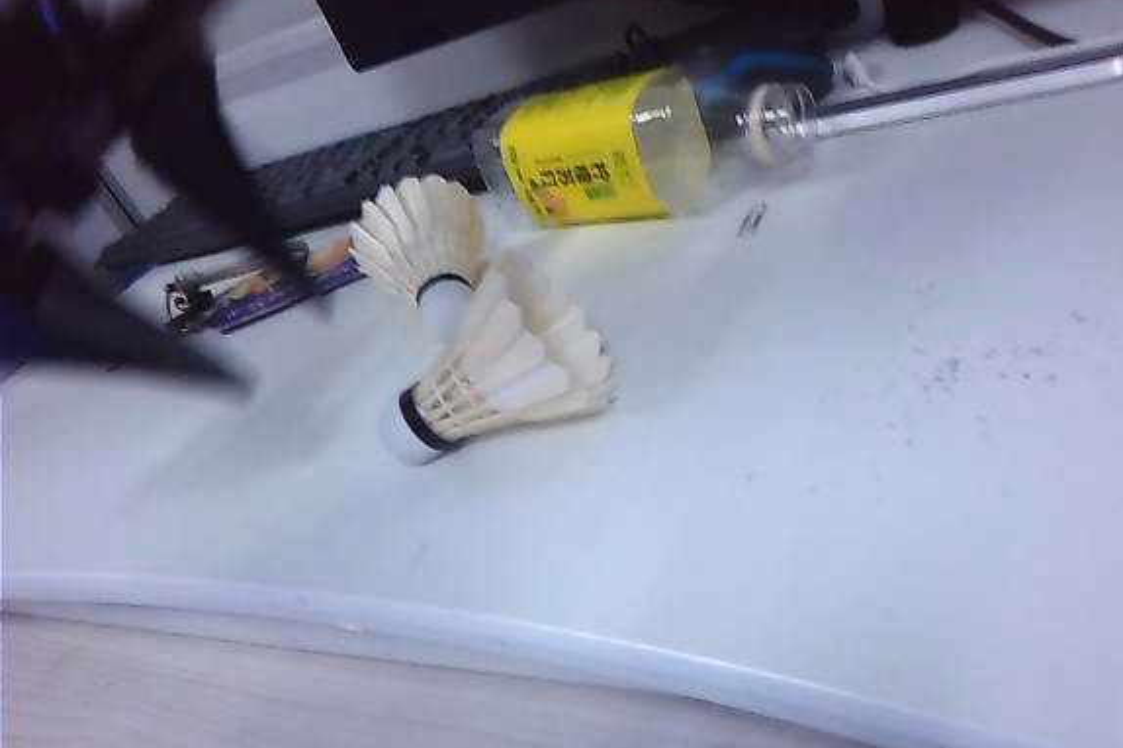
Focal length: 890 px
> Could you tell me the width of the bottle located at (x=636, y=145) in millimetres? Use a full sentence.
The physical width of the bottle located at (x=636, y=145) comes out to 64 mm.
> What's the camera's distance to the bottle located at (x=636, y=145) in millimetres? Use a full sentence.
The camera is separated from the bottle located at (x=636, y=145) by 399 mm.
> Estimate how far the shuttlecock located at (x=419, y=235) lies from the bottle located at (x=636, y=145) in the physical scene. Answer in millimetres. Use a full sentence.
From the bottle located at (x=636, y=145) to the shuttlecock located at (x=419, y=235) it is 109 mm.
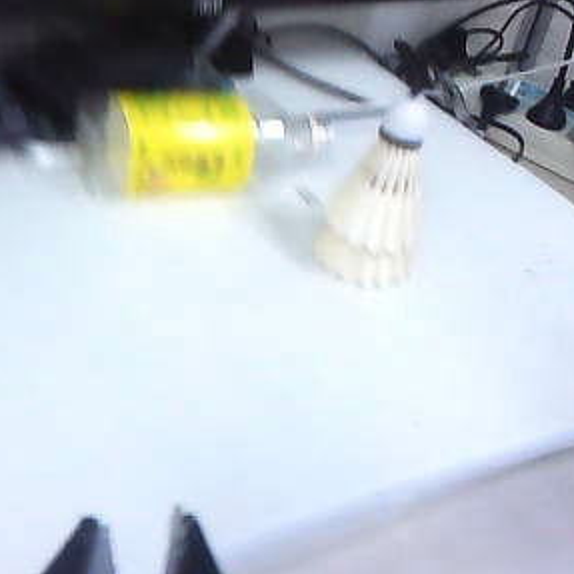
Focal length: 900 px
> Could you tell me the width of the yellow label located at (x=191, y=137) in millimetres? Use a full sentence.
The physical width of the yellow label located at (x=191, y=137) comes out to 82 mm.
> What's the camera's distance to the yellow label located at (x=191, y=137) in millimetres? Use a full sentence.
The camera is separated from the yellow label located at (x=191, y=137) by 565 mm.
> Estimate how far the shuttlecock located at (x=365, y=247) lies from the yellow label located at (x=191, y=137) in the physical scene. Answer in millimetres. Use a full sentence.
From the yellow label located at (x=191, y=137) to the shuttlecock located at (x=365, y=247) it is 127 mm.
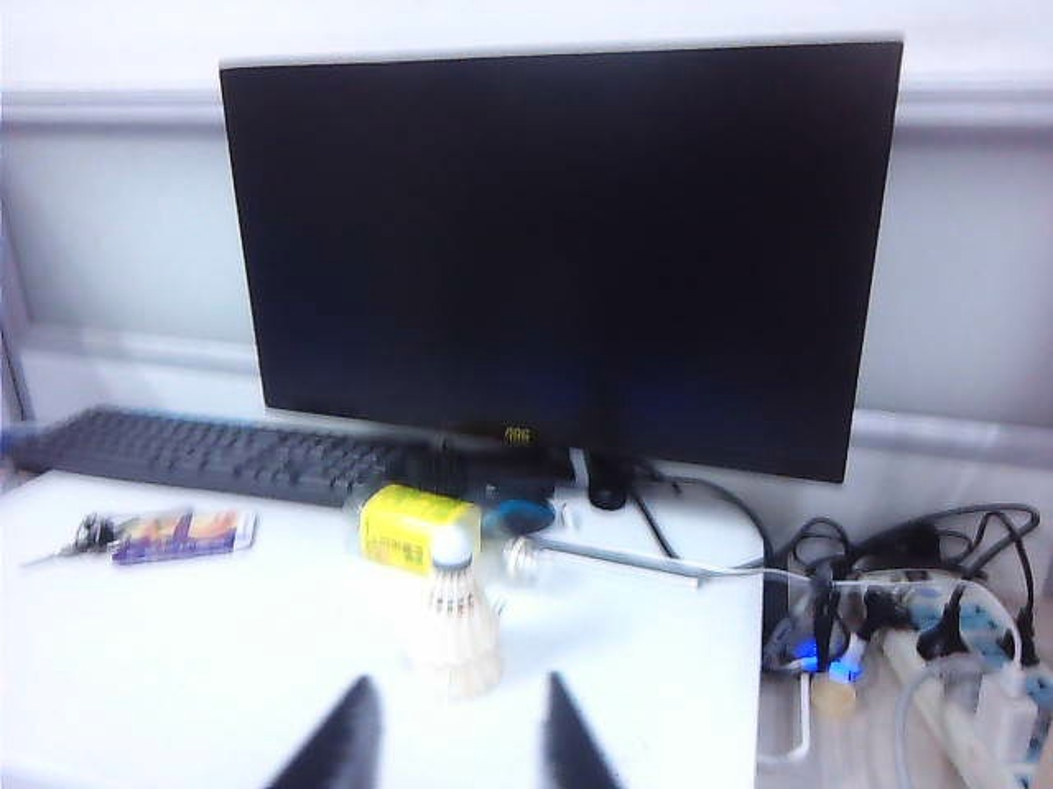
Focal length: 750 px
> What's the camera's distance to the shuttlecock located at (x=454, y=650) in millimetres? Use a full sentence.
The camera is separated from the shuttlecock located at (x=454, y=650) by 478 mm.
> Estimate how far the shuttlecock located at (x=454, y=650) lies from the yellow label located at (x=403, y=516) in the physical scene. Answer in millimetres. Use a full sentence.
From the yellow label located at (x=403, y=516) to the shuttlecock located at (x=454, y=650) it is 152 mm.
